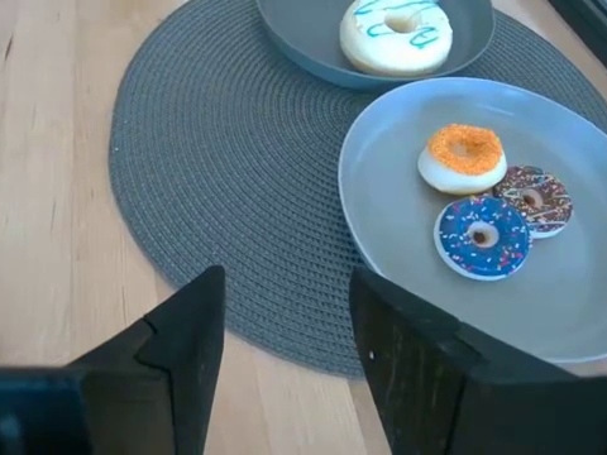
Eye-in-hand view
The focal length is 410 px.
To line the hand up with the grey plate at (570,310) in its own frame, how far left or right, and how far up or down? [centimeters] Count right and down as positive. [+16.6, +6.7]
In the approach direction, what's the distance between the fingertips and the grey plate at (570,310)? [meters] 0.099
